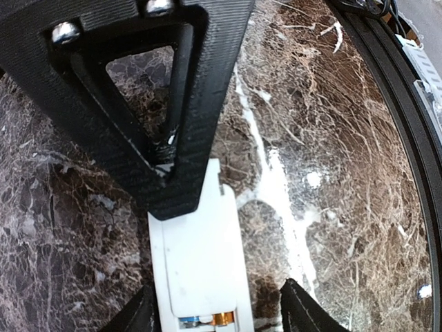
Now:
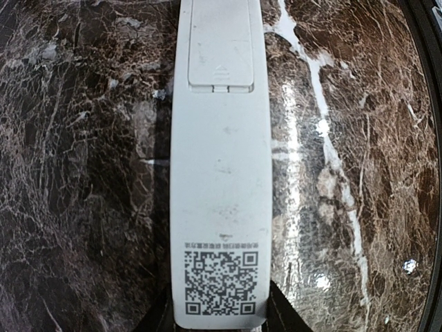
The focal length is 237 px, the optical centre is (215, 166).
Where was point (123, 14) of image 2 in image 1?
[94, 189]
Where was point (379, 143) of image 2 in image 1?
[368, 283]
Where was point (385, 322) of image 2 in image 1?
out of view
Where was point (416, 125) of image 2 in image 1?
[407, 243]
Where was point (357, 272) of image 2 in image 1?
out of view
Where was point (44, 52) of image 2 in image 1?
[24, 226]
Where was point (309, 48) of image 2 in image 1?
[294, 208]
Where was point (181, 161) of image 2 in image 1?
out of view
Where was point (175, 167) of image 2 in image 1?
out of view
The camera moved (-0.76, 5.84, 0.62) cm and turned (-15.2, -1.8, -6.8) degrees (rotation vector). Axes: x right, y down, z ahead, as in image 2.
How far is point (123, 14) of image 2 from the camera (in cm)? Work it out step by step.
In image 1: (94, 189)
Lens distortion: too large to triangulate
Depth by eye ≈ 10.5 cm
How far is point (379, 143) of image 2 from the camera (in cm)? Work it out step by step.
In image 1: (368, 283)
Lens distortion: too large to triangulate
Depth by eye ≈ 10.7 cm
